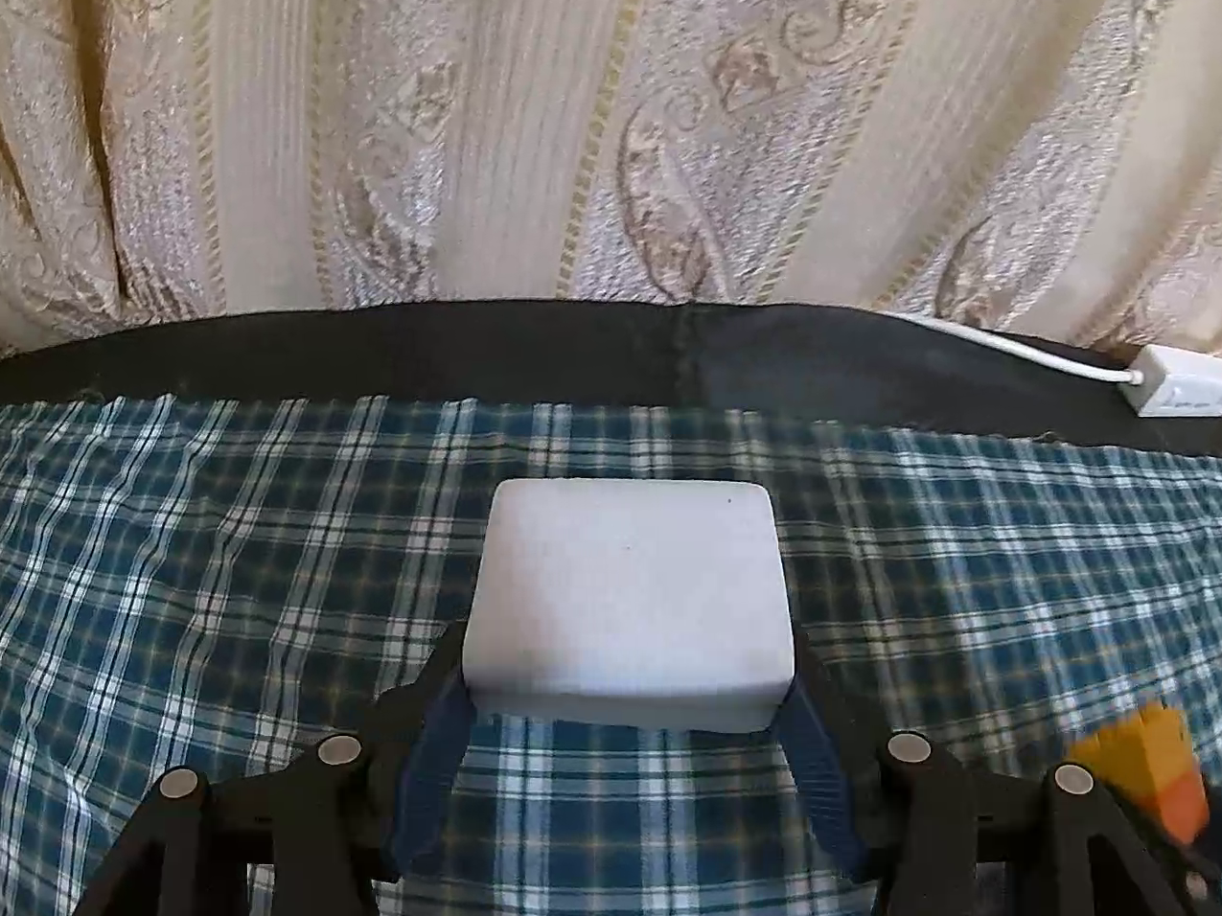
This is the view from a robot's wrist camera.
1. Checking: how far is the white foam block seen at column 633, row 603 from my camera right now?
10.4 centimetres
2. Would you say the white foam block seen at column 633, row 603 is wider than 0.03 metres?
Yes
